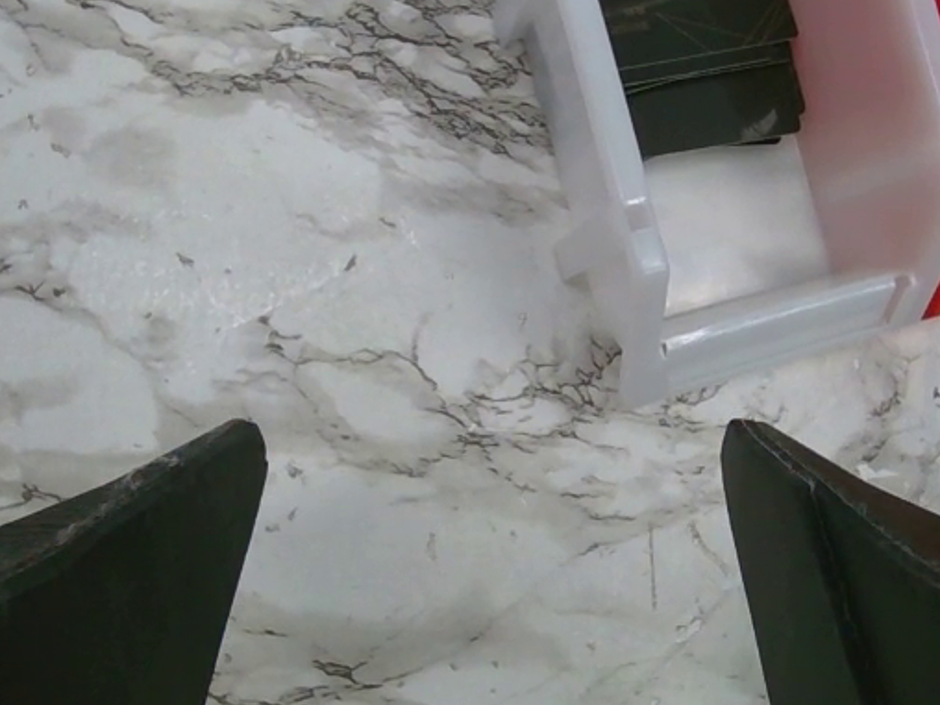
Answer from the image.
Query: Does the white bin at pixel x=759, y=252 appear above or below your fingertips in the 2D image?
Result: above
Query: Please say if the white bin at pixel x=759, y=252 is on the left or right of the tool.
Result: right
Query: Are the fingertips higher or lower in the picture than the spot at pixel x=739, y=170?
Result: lower
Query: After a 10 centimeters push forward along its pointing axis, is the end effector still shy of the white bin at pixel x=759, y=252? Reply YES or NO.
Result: YES
